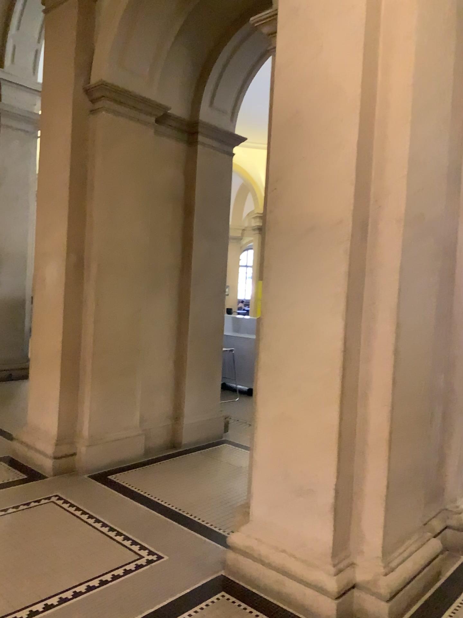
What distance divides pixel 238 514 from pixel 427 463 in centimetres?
120

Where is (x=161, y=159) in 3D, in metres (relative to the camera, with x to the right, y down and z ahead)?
(-0.65, -1.35, 4.86)

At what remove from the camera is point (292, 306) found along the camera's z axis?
2.76 m

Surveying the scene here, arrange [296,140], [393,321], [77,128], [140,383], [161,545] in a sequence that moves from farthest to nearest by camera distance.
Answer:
[140,383] > [77,128] > [161,545] > [296,140] > [393,321]

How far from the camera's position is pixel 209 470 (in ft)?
14.5

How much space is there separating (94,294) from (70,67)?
1.94 m

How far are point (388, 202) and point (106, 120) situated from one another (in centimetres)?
277

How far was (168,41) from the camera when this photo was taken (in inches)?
179

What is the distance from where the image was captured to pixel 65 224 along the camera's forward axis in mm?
4332

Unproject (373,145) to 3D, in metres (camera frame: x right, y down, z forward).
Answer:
(0.72, -0.79, 2.59)

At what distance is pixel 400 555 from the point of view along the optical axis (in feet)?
8.90

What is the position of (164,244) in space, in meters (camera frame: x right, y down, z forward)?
(-0.64, -0.56, 4.96)

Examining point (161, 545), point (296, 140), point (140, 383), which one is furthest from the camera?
point (140, 383)

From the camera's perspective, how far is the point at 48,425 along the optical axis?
4332mm

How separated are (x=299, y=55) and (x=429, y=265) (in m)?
1.33

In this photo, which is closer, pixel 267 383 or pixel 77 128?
pixel 267 383

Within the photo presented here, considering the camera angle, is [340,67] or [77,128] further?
[77,128]

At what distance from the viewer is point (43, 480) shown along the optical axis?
13.4 ft

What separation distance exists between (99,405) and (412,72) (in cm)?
339

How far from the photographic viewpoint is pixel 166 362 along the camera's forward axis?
495 centimetres

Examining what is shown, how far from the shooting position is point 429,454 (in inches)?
127

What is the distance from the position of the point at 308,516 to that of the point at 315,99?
7.03 feet

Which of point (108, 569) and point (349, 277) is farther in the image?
point (108, 569)
